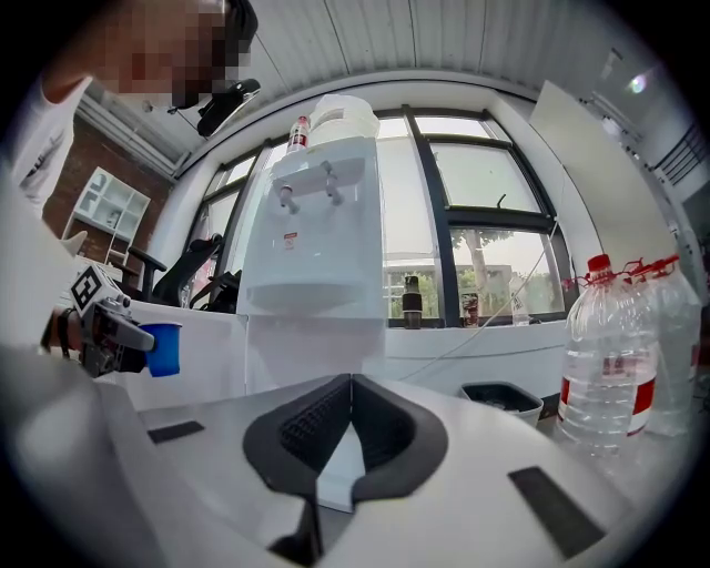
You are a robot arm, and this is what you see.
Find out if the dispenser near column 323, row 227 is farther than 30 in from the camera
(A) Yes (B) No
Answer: B
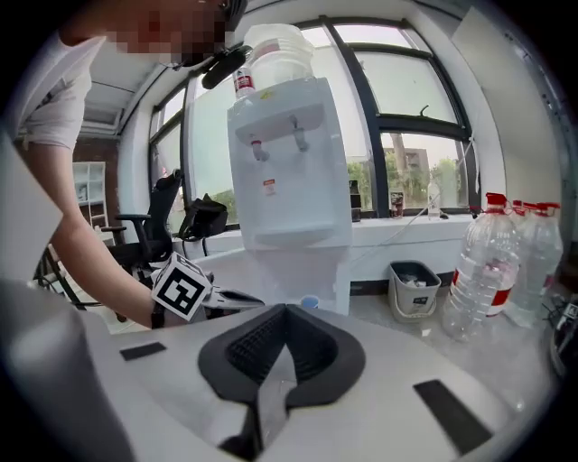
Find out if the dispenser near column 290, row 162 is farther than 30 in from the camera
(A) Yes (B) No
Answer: B
